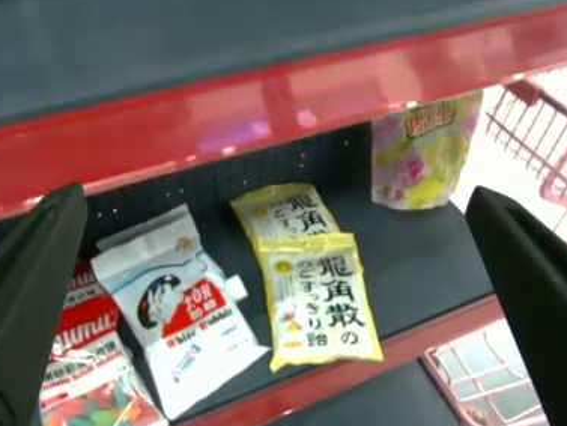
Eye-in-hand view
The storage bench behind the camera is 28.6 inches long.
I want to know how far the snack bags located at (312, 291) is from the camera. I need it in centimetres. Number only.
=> 62.8
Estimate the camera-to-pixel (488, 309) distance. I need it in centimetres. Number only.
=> 68.4
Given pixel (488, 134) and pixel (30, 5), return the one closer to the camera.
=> pixel (30, 5)
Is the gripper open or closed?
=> Open
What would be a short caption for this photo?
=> Bags of candy on a store shelf
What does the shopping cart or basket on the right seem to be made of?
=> Wire, probably metal
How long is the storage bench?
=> 28.6 inches
